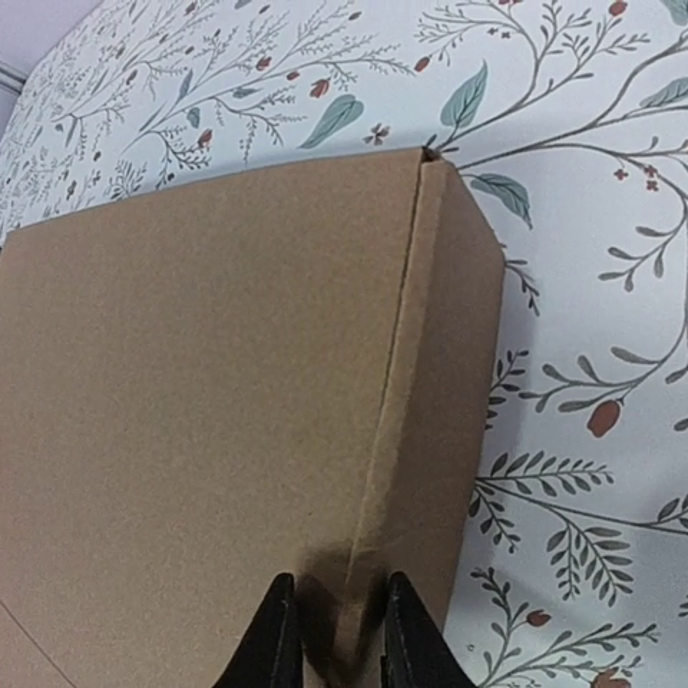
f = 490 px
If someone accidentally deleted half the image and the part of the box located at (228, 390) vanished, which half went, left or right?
left
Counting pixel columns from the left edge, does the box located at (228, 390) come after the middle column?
no
